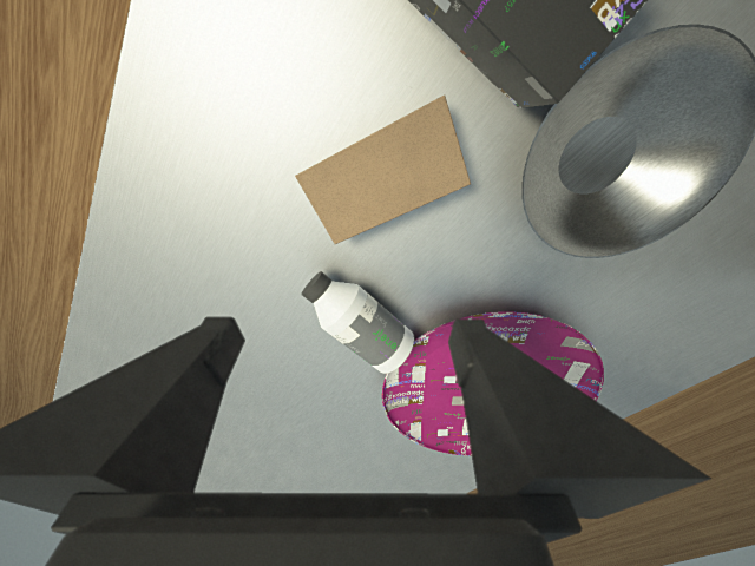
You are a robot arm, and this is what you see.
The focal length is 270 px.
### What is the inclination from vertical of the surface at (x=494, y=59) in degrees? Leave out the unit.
0

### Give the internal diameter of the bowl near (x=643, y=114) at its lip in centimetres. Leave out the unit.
14

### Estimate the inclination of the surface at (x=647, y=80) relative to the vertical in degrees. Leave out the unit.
54

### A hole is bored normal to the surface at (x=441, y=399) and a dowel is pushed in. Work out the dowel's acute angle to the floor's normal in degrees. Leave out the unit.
0

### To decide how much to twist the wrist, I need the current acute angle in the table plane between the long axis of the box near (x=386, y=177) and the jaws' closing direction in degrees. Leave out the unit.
26

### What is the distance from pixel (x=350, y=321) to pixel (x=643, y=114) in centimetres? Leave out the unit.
28

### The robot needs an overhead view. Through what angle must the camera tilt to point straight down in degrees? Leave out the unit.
30

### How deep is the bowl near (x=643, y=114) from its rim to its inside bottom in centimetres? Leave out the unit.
4

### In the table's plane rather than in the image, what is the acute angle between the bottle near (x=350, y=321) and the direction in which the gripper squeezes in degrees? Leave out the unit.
45

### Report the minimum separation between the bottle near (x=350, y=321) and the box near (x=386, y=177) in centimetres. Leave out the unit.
3

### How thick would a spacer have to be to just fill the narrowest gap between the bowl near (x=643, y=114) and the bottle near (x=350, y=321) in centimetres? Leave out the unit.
15

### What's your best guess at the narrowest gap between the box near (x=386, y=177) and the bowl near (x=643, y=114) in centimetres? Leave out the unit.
4

